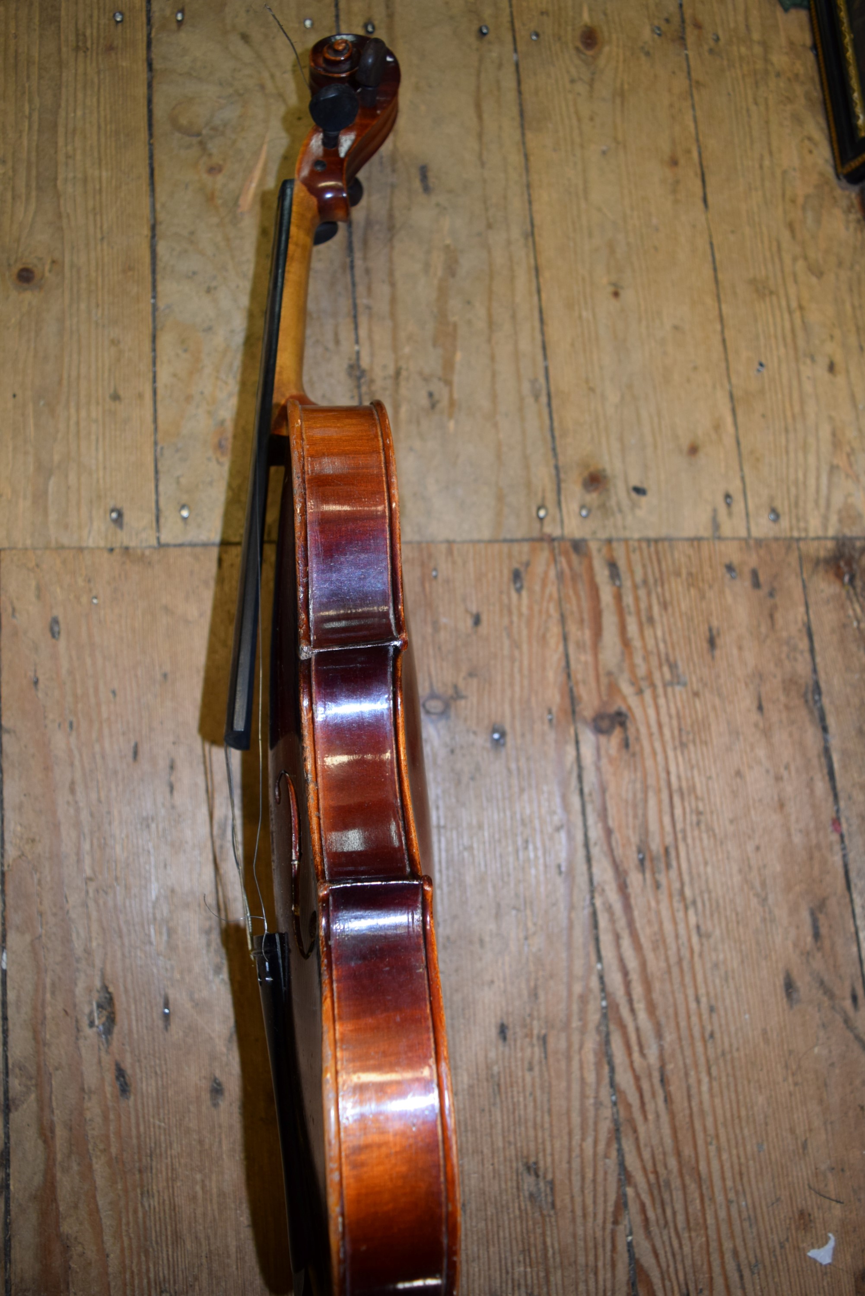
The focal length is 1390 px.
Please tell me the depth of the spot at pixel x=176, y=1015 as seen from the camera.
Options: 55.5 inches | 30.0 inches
30.0 inches
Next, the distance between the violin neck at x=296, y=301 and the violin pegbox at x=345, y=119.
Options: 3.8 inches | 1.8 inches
3.8 inches
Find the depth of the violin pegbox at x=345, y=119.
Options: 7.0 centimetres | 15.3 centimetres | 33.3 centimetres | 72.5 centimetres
72.5 centimetres
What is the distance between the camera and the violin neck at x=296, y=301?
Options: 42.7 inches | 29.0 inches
29.0 inches
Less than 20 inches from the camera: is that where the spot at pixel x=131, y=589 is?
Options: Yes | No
No
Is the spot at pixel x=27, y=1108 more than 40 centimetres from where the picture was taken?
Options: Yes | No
Yes
